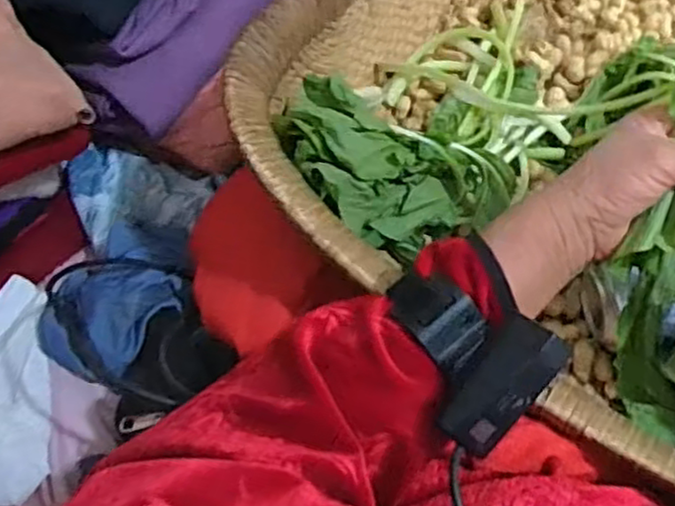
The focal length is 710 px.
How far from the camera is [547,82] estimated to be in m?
0.59

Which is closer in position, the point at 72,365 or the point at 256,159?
the point at 256,159

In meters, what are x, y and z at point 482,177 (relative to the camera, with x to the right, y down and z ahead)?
(0.105, -0.054, 0.511)

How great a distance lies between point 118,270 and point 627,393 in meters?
0.39

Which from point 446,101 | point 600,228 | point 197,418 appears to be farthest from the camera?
point 446,101

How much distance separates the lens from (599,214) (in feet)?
1.24

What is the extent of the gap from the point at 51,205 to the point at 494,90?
40.5cm

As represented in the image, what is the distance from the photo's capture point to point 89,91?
63.0cm

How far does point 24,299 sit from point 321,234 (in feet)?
1.14

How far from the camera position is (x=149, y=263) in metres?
0.57

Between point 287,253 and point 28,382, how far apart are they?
26.4 centimetres

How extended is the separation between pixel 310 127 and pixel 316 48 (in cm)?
12.0

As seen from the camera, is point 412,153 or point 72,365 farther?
point 72,365

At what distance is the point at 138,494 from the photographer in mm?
283

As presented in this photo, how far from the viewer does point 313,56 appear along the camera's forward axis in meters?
0.55

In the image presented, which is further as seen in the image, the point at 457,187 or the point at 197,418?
the point at 457,187

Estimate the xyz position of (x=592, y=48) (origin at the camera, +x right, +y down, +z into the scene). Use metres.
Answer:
(0.218, -0.175, 0.608)

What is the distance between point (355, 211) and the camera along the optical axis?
474 mm

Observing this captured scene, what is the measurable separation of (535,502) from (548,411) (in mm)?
56

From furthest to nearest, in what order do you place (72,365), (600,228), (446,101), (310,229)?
(72,365) → (446,101) → (310,229) → (600,228)

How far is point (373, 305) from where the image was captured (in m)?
0.38

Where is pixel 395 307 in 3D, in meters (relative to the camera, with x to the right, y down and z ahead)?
(0.031, 0.029, 0.375)

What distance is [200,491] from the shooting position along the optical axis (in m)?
0.28
